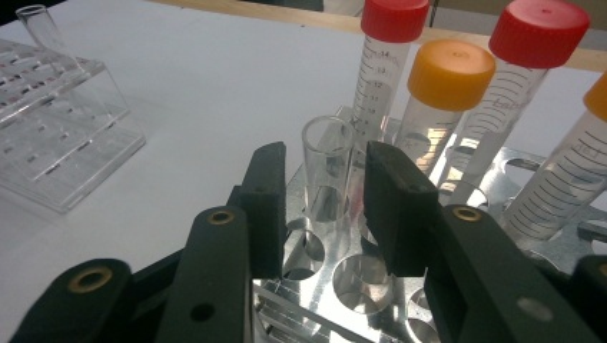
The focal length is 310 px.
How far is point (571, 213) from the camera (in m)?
0.097
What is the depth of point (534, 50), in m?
0.083
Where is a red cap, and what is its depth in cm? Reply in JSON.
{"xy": [392, 22], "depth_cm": 9.8}
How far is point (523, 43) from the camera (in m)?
0.083
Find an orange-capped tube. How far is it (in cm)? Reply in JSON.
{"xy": [454, 66], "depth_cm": 8.0}
